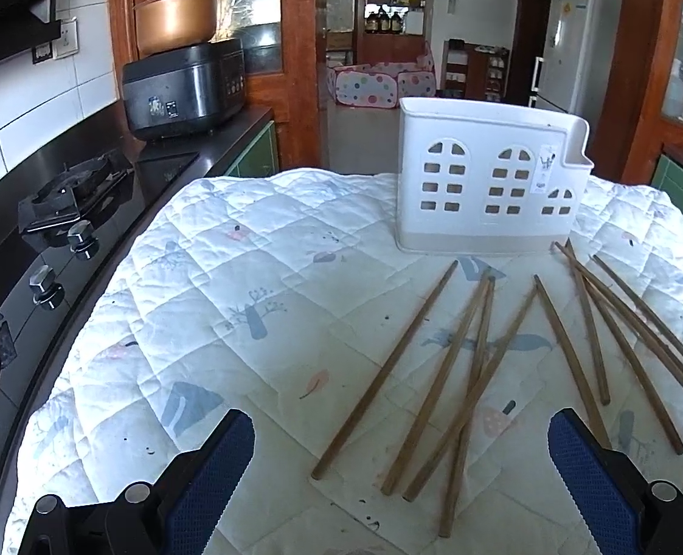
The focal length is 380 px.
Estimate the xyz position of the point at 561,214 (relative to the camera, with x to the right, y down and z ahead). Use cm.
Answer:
(22.4, -7.0, 33.6)

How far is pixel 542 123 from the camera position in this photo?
1.071 ft

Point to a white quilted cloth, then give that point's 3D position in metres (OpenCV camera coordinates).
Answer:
[253, 280], at (-0.085, 0.002, 0.353)

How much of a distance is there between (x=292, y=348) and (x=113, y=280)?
24.8 cm

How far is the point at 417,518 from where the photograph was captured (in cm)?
17.7

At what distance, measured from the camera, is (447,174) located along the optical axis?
0.315 m

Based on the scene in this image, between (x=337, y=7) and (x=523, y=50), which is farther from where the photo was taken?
(x=337, y=7)

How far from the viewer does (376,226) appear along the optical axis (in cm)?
41.5

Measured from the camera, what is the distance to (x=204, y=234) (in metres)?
0.421

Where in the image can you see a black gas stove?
[3,304]

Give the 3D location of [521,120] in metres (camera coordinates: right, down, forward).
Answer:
(0.176, -0.166, 0.327)

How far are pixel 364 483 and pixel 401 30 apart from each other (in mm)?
5060

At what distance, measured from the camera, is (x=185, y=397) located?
0.252 m

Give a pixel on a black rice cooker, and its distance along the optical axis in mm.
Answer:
[180,92], 750 mm

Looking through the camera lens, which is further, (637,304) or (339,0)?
(339,0)

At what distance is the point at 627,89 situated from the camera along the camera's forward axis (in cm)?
95.1

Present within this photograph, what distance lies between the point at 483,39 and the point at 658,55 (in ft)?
11.210

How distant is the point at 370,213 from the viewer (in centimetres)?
43.4

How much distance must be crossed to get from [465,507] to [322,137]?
1.159 meters

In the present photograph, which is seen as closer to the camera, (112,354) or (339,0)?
(112,354)

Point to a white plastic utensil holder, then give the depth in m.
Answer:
(490,177), 0.311 m
